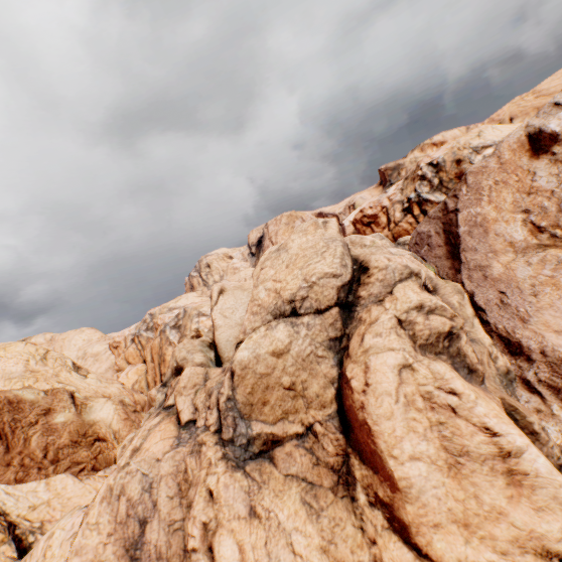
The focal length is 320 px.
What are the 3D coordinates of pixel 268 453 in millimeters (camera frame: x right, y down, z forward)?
(-232, 3314, 6191)

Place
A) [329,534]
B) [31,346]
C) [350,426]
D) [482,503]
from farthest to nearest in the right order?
[31,346], [350,426], [329,534], [482,503]

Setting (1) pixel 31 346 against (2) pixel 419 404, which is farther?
(1) pixel 31 346

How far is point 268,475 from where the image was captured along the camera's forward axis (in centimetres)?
584

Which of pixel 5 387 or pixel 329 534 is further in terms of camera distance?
pixel 5 387

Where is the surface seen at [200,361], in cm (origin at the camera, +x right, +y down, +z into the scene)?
(-255, 258, 1046)

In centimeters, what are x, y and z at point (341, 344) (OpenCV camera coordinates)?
(111, 116, 580)

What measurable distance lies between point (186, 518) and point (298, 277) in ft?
16.5

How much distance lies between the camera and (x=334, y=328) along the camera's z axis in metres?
5.82

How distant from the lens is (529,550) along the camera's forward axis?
3.29 metres

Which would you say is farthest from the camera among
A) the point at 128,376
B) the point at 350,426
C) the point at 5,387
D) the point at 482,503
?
the point at 128,376

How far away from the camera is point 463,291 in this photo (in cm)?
662

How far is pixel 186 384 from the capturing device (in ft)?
25.7

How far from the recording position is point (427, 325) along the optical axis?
4.82m

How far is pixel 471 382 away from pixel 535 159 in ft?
16.0

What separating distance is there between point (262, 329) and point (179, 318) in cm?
5372

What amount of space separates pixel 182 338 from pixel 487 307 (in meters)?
50.8

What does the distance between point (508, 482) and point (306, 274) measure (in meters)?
4.10

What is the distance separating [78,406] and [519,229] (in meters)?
37.2

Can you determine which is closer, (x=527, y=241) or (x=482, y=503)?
(x=482, y=503)

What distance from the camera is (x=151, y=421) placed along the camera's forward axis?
8.03 meters

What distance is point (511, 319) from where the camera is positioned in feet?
19.1

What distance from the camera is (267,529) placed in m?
4.96
